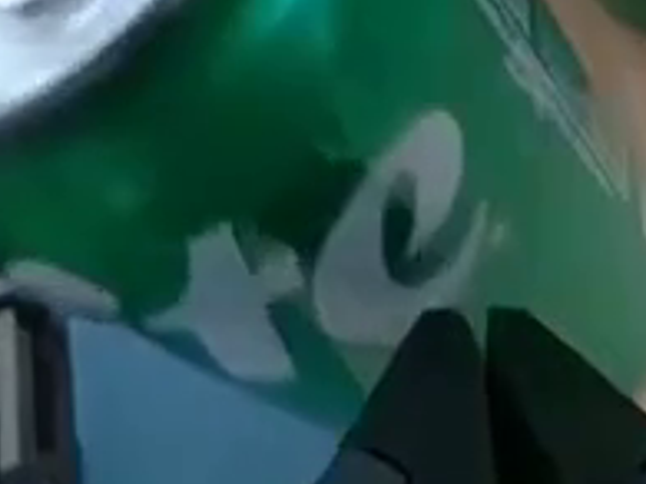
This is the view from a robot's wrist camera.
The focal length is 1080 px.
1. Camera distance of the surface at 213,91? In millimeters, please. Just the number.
92
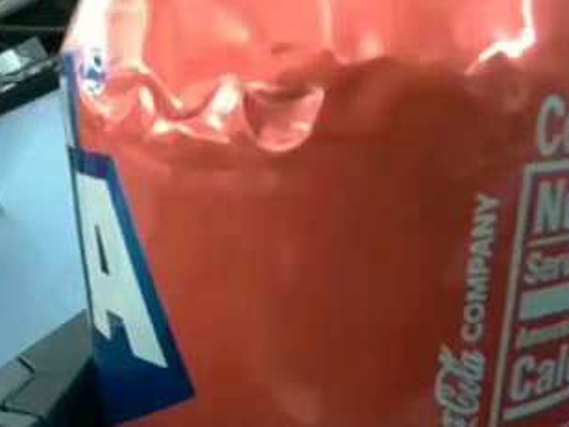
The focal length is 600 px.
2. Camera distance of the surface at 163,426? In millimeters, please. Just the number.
67
